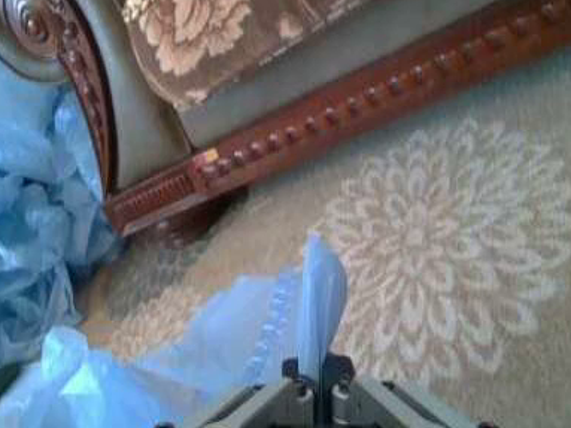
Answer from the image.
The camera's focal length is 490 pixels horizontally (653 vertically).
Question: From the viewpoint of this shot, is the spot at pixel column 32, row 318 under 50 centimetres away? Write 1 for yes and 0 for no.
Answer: 0

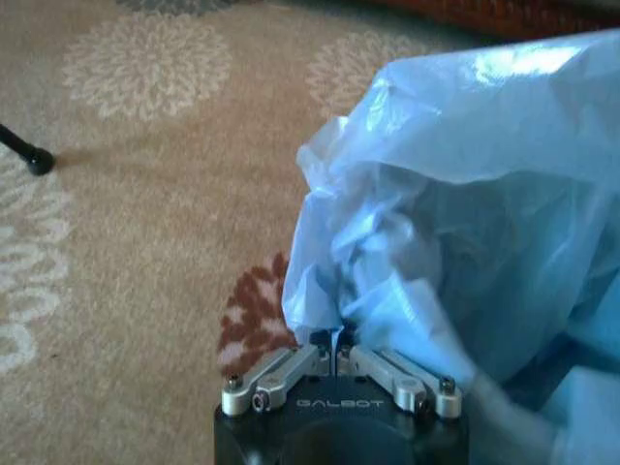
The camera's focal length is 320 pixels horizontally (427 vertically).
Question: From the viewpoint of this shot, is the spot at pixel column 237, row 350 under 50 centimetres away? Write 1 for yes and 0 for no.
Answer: 1

